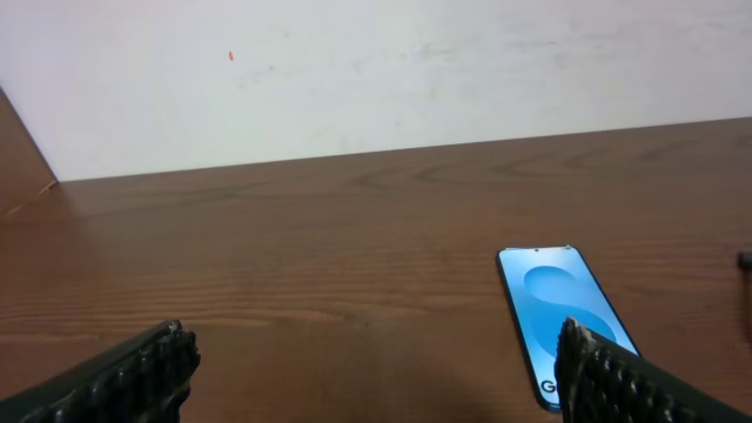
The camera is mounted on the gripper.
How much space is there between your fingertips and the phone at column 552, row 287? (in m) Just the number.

0.269

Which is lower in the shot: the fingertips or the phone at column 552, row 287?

the fingertips

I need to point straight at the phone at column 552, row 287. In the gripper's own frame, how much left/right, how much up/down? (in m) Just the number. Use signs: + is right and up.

[0.146, -0.125]

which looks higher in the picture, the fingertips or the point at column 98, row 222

the point at column 98, row 222

